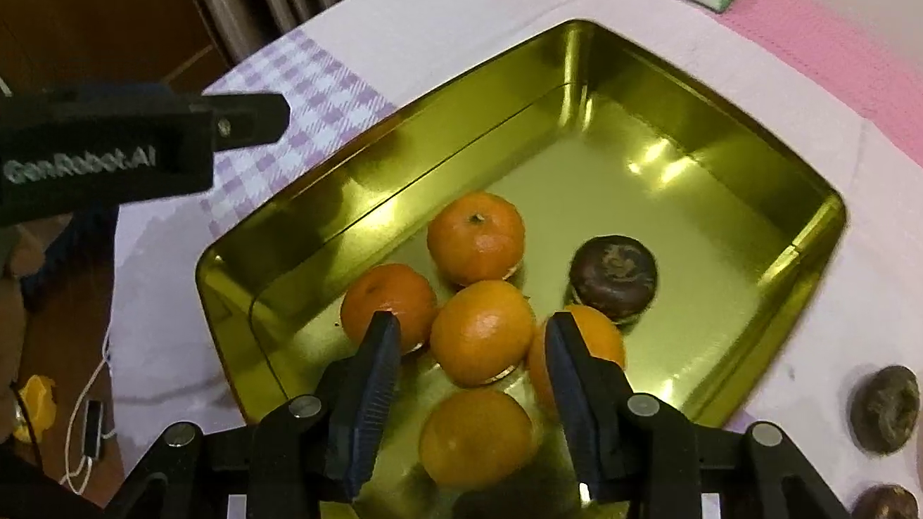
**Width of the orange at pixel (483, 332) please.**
4.0 cm

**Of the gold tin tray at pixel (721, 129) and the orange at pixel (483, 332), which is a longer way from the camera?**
the gold tin tray

